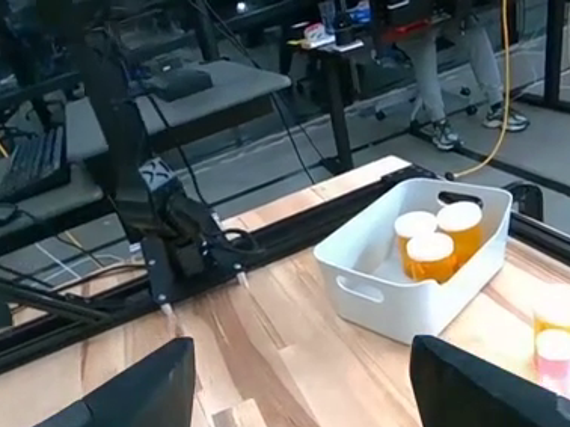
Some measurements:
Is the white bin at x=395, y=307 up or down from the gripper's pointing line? Down
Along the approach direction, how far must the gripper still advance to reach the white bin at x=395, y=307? 32.3 centimetres
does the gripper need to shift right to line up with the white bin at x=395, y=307 Yes
